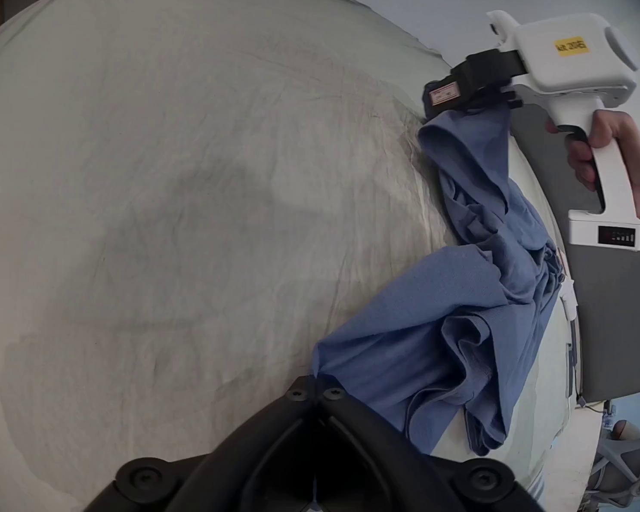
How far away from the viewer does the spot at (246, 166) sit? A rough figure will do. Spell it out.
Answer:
Thirteen centimetres.
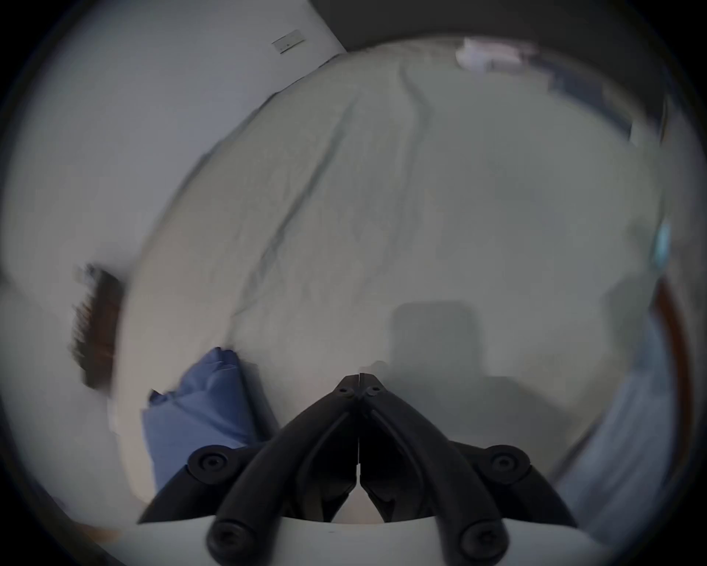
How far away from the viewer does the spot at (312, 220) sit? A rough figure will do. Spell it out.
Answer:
Twenty-one centimetres.
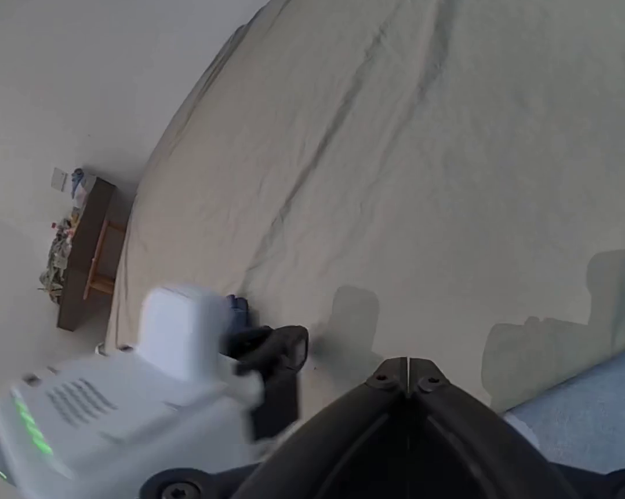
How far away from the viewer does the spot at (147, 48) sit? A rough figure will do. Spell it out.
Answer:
One hundred twenty-six centimetres.
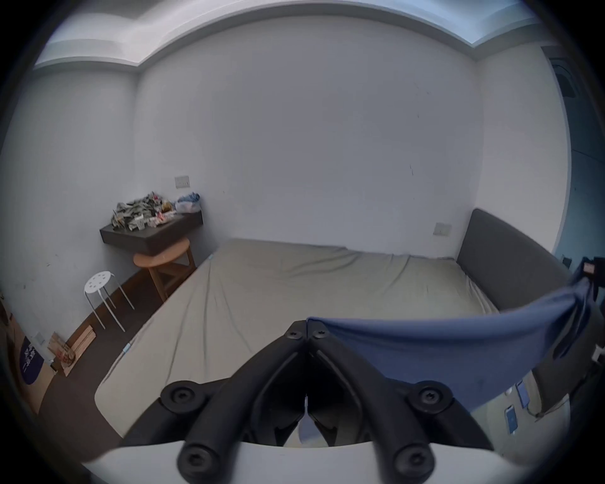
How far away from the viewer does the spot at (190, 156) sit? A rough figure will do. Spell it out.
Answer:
One hundred twenty-one centimetres.
